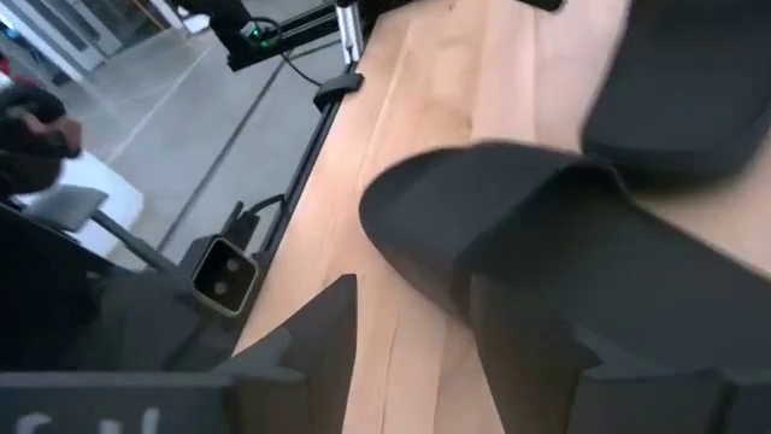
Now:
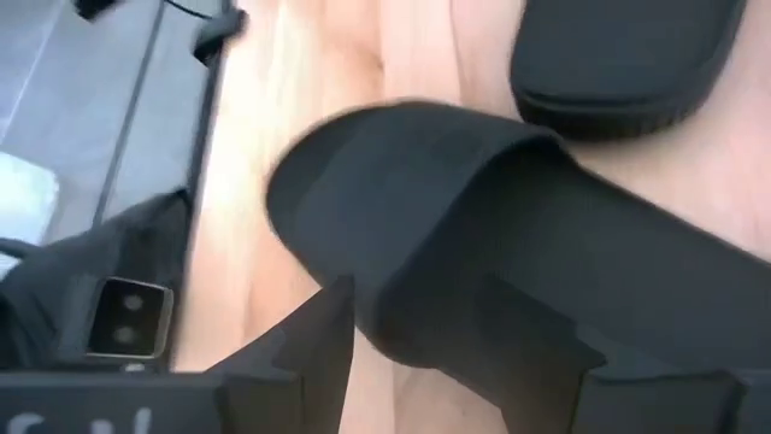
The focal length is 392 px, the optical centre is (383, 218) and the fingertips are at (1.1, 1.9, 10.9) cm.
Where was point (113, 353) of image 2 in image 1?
[210, 298]
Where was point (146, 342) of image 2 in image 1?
[233, 298]
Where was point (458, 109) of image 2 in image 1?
[530, 148]
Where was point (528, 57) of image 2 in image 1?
[599, 120]
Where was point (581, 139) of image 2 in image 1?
[641, 187]
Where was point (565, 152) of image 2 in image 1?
[616, 182]
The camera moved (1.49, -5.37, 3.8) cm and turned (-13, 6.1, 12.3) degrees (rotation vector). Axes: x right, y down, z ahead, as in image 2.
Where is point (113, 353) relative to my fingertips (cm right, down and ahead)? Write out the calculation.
Match in image 1: (210, 298)
Lens distortion: small
Without the rotation = (210, 298) rotated by (13, -6.1, -12.3) degrees = (176, 250)
Parallax in y = 250 - 353 = -103 px
Pixels from centre = 250 - 218 = 32 px
Depth = (focal length * move down - pixels from centre * move ahead) / parallax = (392 * (-5.37) - 32 * 3.8) / (-103) = (-2105.04 - 121.6) / (-103) = -2226.64 / (-103) = 21.6 cm
Right of the camera: about -15.0 cm
Down from the camera: about 7.6 cm
Offset = (right, down, depth) - fingertips = (-15.0, 7.6, 21.6) - (1.1, 1.9, 10.9) = (-16.1, 5.7, 10.7) cm
Between the fingers? no
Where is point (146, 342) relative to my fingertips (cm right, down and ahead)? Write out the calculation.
Match in image 1: (233, 298)
Lens distortion: small
Without the rotation = (233, 298) rotated by (13, -6.1, -12.3) degrees = (200, 245)
Parallax in y = 245 - 342 = -97 px
Pixels from centre = 245 - 218 = 27 px
Depth = (focal length * move down - pixels from centre * move ahead) / parallax = (392 * (-5.37) - 27 * 3.8) / (-97) = (-2105.04 - 102.6) / (-97) = -2207.64 / (-97) = 22.8 cm
Right of the camera = (x - centre x) * depth / focal length = (146 - 383) * 22.8 / 392 = -13.8 cm
Down from the camera = (y - centre y) * depth / focal length = (342 - 218) * 22.8 / 392 = 7.2 cm
Offset = (right, down, depth) - fingertips = (-13.8, 7.2, 22.8) - (1.1, 1.9, 10.9) = (-14.9, 5.3, 11.9) cm
Between the fingers? no
